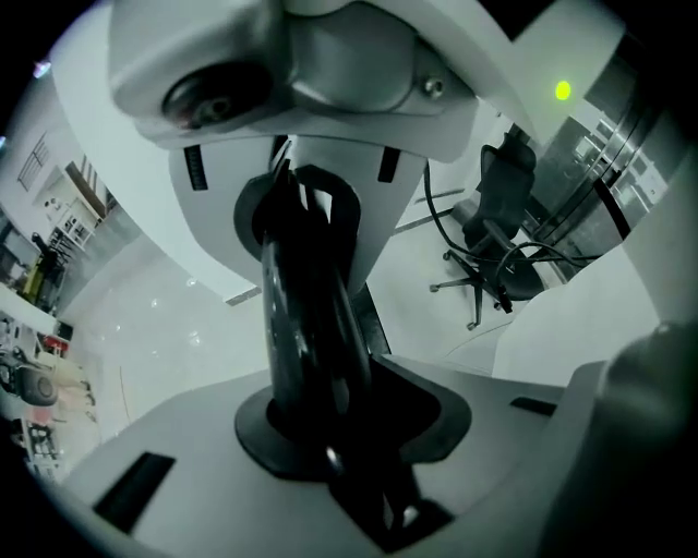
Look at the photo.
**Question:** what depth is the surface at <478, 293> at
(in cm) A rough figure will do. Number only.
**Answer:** 104

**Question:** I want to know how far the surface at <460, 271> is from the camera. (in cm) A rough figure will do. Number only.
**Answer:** 130

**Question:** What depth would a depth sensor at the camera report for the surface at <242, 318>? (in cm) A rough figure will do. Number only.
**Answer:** 98

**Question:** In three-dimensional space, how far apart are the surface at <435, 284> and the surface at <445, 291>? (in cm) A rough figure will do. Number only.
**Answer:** 12

